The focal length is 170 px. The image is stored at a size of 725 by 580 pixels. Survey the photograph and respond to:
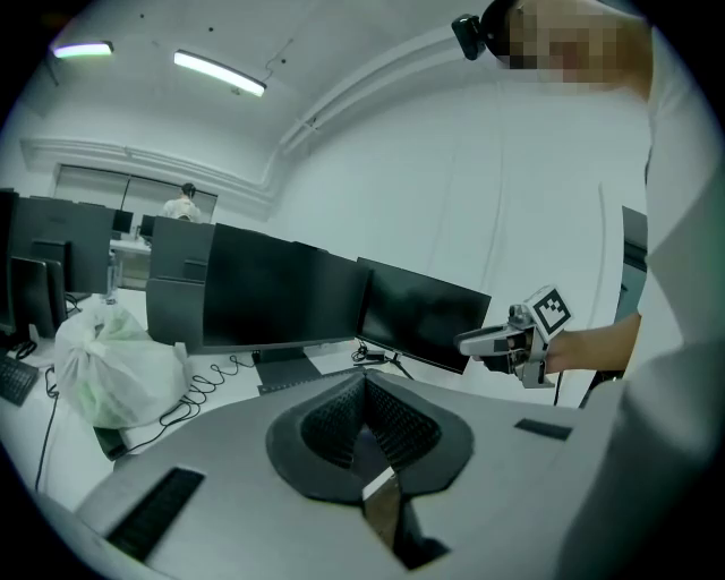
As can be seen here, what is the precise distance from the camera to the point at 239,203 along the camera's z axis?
242.3 cm

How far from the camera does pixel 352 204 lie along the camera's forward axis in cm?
136.4

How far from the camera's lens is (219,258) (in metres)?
0.328

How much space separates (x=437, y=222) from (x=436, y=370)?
2.576ft

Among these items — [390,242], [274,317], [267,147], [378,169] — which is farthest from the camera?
[267,147]

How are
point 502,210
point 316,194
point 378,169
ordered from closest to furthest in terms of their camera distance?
point 502,210 < point 378,169 < point 316,194

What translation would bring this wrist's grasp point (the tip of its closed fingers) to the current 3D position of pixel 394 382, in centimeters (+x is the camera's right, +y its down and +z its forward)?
(1.0, 0.2, -1.7)

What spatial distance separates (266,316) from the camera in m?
0.440

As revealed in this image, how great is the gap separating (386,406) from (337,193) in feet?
5.965

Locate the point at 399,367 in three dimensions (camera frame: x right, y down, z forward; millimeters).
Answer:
(173, 381, 780)

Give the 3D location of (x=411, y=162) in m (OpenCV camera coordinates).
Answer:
(0.333, -0.885, 1.003)

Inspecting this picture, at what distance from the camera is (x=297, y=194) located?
7.515 ft

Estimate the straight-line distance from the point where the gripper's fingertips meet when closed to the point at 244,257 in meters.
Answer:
0.423

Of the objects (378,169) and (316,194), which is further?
(316,194)

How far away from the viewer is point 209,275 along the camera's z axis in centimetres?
31.8

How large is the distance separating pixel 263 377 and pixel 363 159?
177.2 centimetres

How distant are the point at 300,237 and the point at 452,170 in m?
1.725

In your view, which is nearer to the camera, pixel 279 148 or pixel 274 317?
pixel 274 317

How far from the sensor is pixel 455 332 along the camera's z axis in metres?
0.659

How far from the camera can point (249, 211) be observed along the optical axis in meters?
2.593

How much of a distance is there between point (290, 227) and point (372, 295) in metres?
2.031

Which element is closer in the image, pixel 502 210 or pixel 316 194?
pixel 502 210

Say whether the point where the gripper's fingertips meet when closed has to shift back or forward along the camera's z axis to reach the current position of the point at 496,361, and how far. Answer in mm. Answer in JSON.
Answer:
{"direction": "forward", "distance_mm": 144}

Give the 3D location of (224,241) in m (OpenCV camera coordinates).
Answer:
(-0.328, -0.113, 0.330)

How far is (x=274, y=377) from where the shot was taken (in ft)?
1.580

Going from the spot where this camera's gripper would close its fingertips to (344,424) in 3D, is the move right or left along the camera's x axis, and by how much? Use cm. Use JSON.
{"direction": "left", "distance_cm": 1.9}

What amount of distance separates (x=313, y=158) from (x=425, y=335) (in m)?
2.850
